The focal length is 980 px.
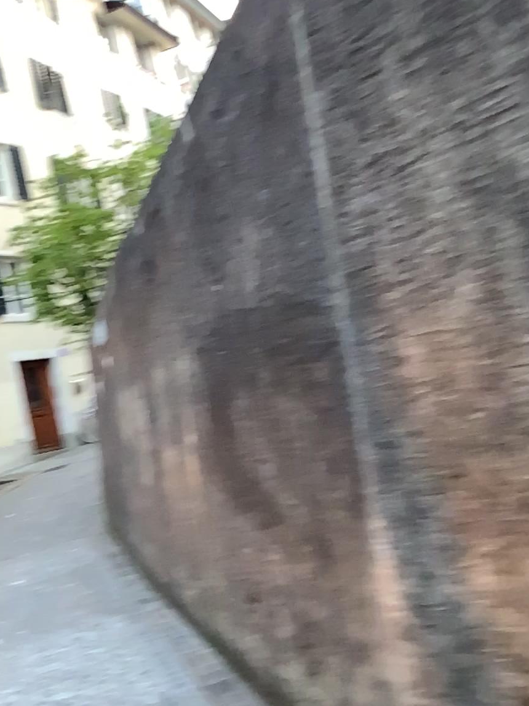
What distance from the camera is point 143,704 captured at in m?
4.78

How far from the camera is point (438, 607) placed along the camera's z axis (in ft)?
8.35

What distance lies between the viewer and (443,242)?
7.86 ft

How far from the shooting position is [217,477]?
474 cm

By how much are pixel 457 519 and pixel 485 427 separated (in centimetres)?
27

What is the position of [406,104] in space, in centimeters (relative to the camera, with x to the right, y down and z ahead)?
(36, -64, 248)

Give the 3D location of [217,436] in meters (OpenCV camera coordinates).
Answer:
(-0.22, 0.39, 4.63)

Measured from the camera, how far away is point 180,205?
498 centimetres

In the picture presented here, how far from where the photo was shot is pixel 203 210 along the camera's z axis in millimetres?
4464

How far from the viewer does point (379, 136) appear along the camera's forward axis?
8.55 feet

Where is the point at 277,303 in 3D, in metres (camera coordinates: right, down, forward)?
(0.05, -0.18, 3.48)

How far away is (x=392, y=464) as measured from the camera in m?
2.69

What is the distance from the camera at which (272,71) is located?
10.6 feet
